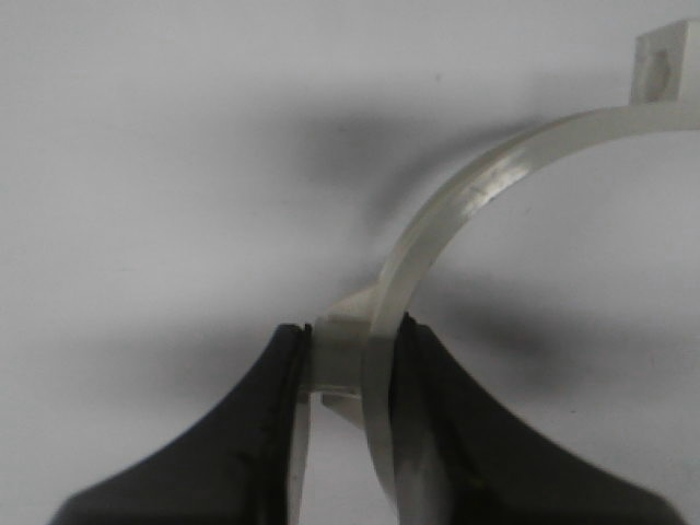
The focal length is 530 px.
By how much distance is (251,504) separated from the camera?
57 mm

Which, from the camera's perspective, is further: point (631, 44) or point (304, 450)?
point (631, 44)

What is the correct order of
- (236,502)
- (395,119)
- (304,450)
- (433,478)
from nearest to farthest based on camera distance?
(236,502), (433,478), (304,450), (395,119)

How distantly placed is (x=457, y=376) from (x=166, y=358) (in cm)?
11.0

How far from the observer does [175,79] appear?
16.3cm

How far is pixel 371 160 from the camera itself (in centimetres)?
16.9

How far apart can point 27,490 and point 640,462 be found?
0.669 feet

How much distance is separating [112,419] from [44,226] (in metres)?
0.065

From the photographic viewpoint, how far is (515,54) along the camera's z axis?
167 mm

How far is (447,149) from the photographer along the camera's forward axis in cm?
17.0

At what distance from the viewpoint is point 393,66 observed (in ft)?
0.542

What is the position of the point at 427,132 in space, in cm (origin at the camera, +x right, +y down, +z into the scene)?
(2.4, -3.3, 16.9)

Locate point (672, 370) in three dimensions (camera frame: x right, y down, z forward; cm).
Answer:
(10.8, 4.4, 18.2)

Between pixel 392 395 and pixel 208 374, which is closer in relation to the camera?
pixel 392 395

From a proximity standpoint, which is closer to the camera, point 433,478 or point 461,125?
point 433,478

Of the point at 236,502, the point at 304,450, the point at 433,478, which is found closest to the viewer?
the point at 236,502

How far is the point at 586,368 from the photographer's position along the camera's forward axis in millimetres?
180

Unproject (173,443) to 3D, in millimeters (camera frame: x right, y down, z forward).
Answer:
(-24, 28, 74)

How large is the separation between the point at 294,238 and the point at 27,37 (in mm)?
99

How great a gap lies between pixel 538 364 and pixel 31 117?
17.8cm

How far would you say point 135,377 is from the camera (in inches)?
6.82

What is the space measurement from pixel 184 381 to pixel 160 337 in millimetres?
16

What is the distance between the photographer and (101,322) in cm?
17.1
